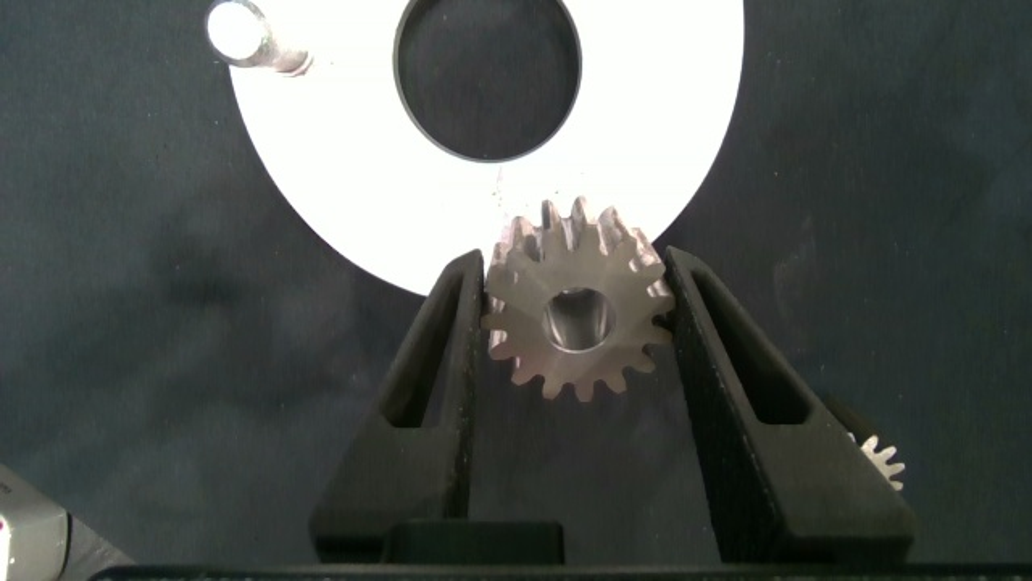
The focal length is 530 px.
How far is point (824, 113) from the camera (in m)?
0.153
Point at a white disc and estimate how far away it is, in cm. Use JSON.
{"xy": [407, 204], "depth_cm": 15.6}
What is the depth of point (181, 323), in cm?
17.3
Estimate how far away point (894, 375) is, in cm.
18.3
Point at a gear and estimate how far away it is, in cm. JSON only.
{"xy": [568, 341], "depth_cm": 11.3}
